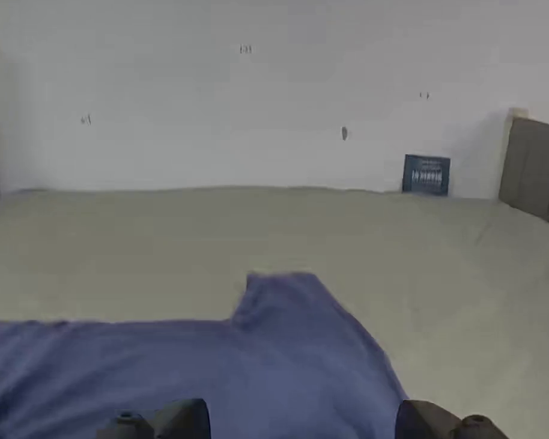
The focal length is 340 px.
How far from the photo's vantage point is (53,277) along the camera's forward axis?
1.928ft

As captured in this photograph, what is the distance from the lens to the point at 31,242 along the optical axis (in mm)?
749

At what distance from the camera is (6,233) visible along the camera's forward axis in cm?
82.1

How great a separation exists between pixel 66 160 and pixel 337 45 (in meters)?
1.125

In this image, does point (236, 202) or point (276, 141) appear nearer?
point (236, 202)

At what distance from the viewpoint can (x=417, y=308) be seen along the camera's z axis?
0.486 meters

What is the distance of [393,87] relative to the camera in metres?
1.059

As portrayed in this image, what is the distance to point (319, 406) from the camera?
0.317 meters

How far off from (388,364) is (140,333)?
0.338 meters

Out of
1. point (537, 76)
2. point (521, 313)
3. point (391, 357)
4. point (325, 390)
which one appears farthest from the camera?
point (537, 76)

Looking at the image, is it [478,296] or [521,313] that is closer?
[521,313]

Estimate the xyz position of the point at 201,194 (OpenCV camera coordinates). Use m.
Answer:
(-0.235, -0.081, 1.085)

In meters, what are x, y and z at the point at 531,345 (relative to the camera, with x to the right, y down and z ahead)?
(0.373, 0.176, 0.378)

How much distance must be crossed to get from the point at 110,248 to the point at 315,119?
76.4 centimetres

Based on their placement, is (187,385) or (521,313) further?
(521,313)

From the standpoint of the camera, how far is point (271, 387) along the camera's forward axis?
34.7 centimetres

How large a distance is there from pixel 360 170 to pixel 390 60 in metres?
0.400

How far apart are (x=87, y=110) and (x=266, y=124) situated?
70.8 cm

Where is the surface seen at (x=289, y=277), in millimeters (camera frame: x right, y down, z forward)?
(24, 96, 563)

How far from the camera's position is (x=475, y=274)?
0.563 m

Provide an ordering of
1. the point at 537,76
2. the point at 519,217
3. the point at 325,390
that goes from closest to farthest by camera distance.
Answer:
the point at 325,390 → the point at 519,217 → the point at 537,76

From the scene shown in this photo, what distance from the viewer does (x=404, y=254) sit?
65.8 centimetres

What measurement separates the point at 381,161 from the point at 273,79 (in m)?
0.464
